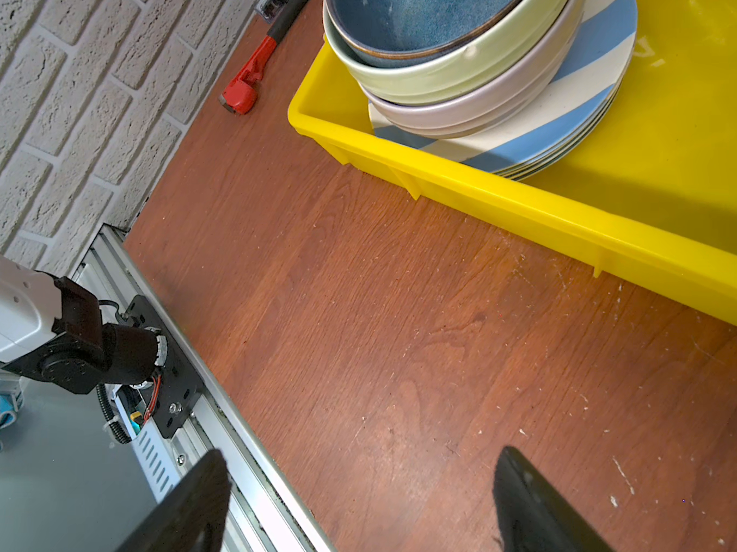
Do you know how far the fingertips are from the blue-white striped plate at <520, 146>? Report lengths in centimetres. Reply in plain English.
From the end effector fingertips to the blue-white striped plate at <520, 146> it is 23.6 cm.

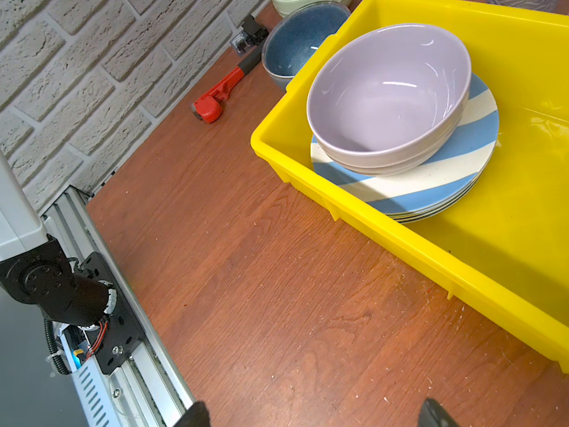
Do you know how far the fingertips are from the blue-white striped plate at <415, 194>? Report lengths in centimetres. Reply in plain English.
From the end effector fingertips to the blue-white striped plate at <415, 194> it is 25.7 cm.

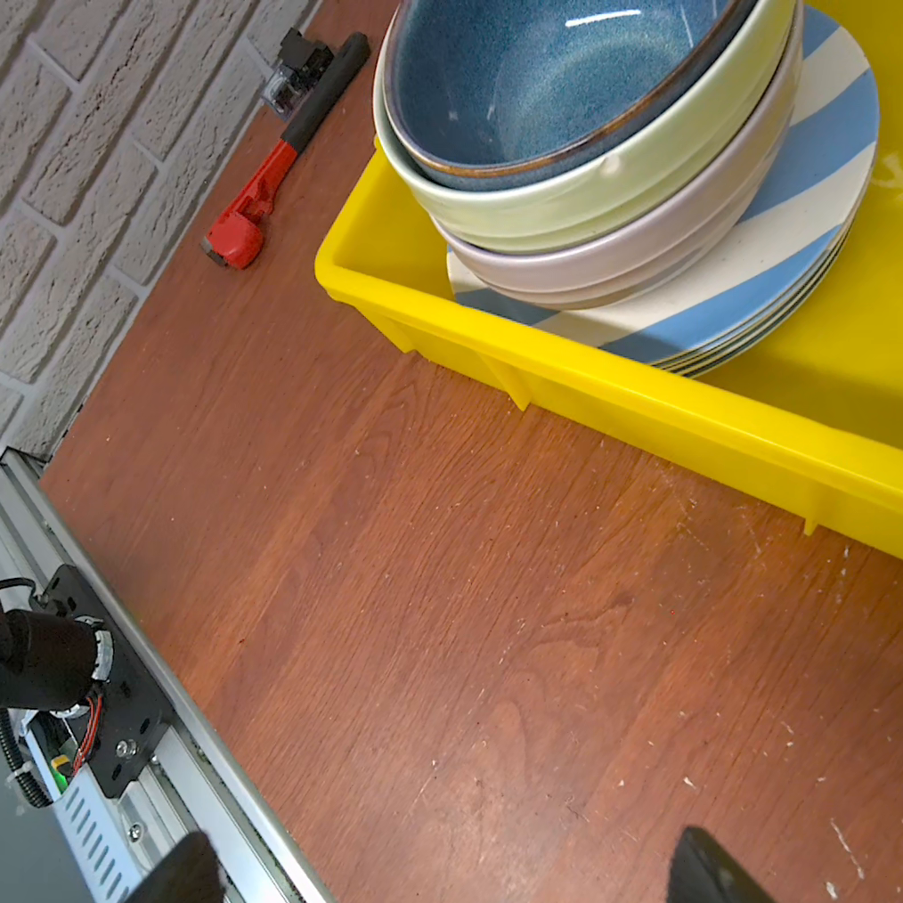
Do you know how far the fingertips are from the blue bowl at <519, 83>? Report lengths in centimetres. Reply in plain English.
From the end effector fingertips to the blue bowl at <519, 83> it is 29.4 cm.

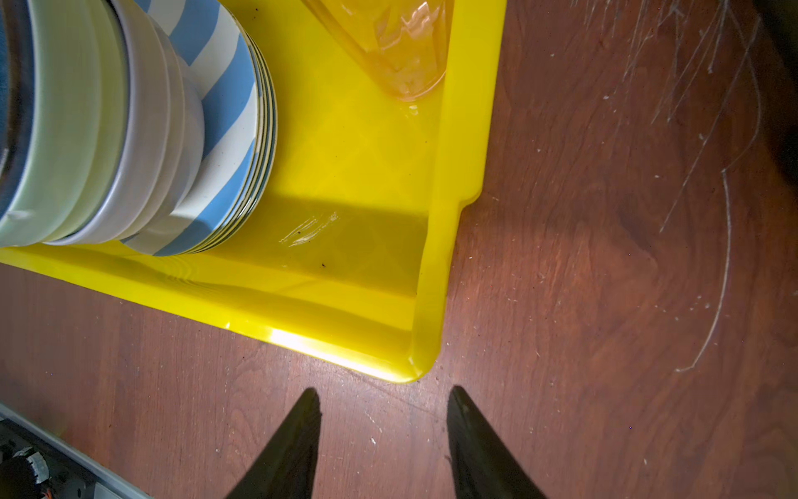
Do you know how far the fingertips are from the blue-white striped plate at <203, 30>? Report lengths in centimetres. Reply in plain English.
From the end effector fingertips to the blue-white striped plate at <203, 30> it is 27.5 cm.

